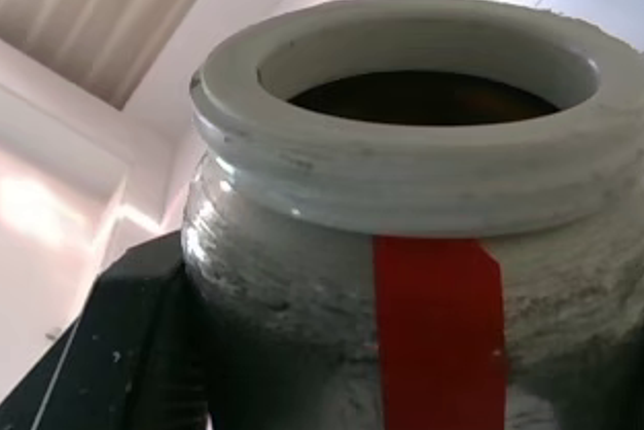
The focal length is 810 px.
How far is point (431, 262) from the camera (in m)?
0.07
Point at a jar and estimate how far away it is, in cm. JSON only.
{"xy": [435, 138], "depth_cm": 6.3}
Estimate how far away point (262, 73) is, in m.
0.08
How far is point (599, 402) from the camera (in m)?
0.07
